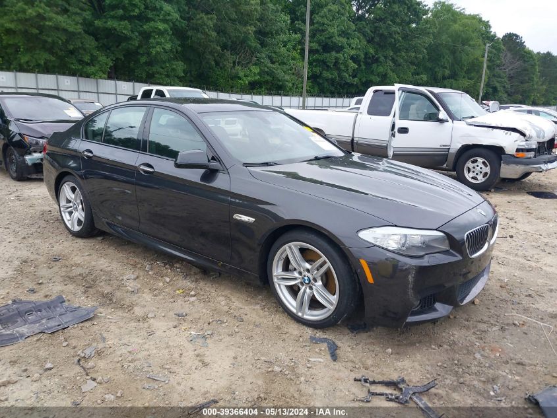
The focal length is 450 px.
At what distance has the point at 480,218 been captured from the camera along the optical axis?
11.0 feet

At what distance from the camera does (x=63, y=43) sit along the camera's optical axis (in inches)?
1186

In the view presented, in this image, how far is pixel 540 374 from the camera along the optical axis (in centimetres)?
290

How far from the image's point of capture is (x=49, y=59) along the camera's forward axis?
97.3 ft

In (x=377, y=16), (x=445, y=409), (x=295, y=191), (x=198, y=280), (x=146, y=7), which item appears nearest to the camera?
(x=445, y=409)

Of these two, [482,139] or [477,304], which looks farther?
[482,139]

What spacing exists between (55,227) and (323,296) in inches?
159

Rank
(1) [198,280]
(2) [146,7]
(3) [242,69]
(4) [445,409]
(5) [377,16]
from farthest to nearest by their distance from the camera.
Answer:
(5) [377,16]
(3) [242,69]
(2) [146,7]
(1) [198,280]
(4) [445,409]

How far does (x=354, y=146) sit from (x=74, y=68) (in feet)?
91.9

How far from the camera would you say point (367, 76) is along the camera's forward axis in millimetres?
58135

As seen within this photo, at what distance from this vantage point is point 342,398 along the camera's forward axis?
2.64 metres

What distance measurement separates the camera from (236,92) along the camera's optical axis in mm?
41904

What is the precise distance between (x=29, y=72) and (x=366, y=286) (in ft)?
103

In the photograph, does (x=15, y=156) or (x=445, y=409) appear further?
(x=15, y=156)

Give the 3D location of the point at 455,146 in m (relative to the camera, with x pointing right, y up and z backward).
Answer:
(3.40, 1.20, -8.59)

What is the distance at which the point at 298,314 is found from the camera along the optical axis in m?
3.39

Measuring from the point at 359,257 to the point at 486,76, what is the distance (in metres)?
85.3

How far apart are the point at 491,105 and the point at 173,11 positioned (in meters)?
30.1

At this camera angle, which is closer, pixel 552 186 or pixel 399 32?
pixel 552 186

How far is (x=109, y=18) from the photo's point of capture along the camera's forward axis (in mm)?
32711

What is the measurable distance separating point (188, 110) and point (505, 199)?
6.33 m

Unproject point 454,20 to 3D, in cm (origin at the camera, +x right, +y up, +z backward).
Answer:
(2825, 3032, -7184)

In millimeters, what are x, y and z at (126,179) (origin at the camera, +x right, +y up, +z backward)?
(-1475, 288, -4335)
